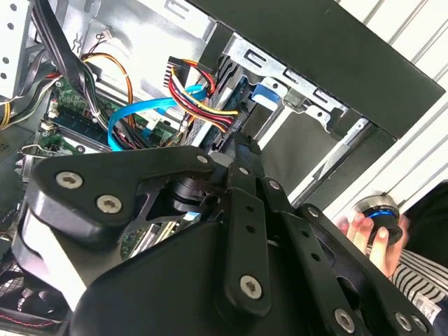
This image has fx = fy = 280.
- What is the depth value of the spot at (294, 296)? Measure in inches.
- About 2.9 inches.
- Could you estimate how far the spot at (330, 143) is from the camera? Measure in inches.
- About 8.4 inches.
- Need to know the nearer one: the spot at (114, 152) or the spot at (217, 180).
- The spot at (114, 152).
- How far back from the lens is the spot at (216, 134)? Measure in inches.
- About 7.8 inches.
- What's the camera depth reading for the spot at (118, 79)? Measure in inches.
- About 12.4 inches.
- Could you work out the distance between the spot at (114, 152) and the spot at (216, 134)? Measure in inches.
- About 4.5 inches.
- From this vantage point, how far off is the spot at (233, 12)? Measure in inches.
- About 5.2 inches.
